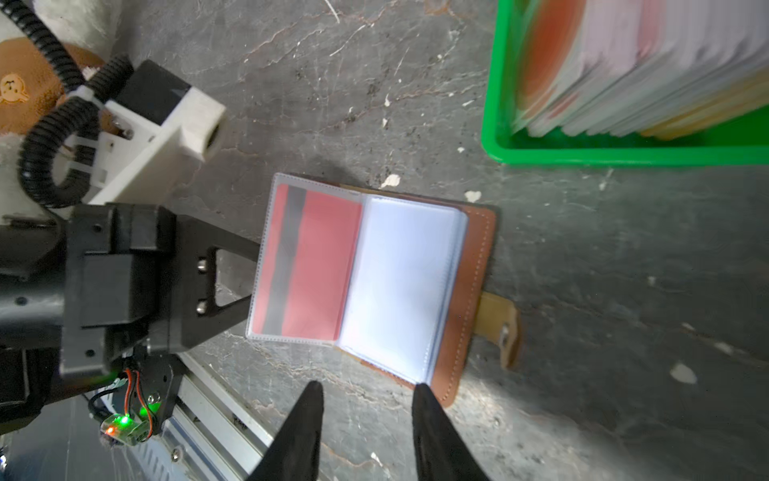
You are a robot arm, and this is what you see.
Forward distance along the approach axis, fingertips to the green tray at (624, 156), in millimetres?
35 millimetres
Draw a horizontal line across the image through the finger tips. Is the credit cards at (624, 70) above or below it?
above
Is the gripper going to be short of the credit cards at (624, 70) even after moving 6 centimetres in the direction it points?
nope
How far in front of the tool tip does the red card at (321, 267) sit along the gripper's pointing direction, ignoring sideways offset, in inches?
3.0 inches
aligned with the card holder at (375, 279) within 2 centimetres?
yep
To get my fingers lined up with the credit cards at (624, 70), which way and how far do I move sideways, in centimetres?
8.5 centimetres right
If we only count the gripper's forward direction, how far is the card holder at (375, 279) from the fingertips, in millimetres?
78 millimetres
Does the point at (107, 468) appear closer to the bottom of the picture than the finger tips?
yep
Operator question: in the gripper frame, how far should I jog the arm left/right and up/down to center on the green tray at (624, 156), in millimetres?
92 millimetres right / 70 millimetres up
